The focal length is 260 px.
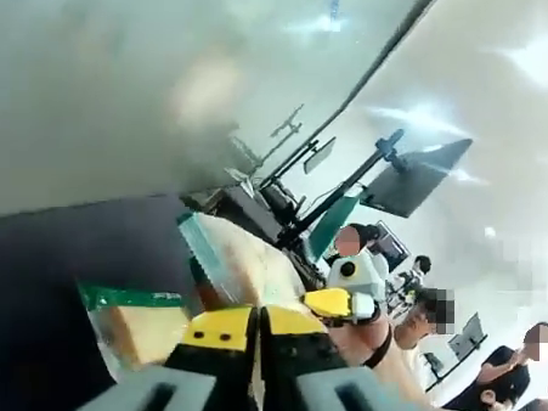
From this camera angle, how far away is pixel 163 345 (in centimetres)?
22.3

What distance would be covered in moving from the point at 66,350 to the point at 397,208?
0.866m

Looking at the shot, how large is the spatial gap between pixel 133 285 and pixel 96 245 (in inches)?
3.06

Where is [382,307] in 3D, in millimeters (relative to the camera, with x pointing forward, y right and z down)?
(280, 136, 124)

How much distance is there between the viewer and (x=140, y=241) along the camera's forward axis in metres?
0.394

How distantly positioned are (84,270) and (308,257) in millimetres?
757

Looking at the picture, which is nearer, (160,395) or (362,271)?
(160,395)

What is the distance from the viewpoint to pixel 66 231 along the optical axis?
253 mm

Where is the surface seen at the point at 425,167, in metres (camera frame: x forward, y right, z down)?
(0.825, 0.567, -0.137)

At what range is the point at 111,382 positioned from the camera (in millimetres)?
166

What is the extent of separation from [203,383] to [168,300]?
0.266m

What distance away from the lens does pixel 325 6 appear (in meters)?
0.355

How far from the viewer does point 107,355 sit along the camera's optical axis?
17.6 cm

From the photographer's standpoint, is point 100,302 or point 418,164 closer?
point 100,302

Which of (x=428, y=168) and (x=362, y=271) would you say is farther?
(x=428, y=168)

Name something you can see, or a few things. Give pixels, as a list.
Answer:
- clear wrapper (233, 262)

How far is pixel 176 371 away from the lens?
2.34 inches

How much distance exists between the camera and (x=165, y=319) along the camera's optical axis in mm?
258
